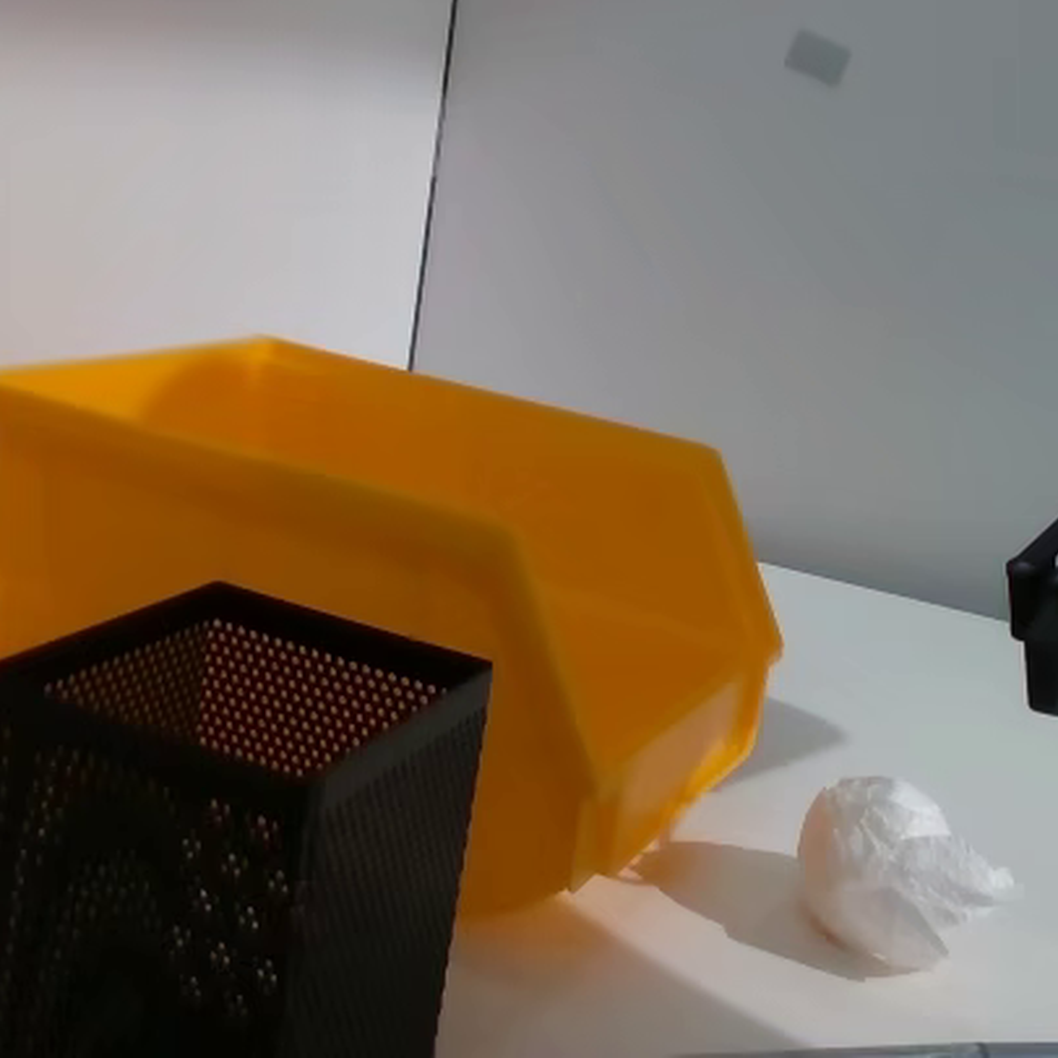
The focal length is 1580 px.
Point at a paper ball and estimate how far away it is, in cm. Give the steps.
Location: (897, 871)
Edges: (812, 804), (947, 931)
Size in pixels = sqrt((947 - 812)^2 + (931 - 804)^2) = 185 px
Physical size ≈ 5.2 cm
Depth = focal length * physical size / size in pixels = 1580 * 5.2 / 185 = 44.4 cm
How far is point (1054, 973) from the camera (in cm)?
46.8
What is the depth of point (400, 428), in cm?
55.5
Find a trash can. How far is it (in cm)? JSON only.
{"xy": [433, 540], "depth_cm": 40.4}
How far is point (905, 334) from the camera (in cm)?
82.2
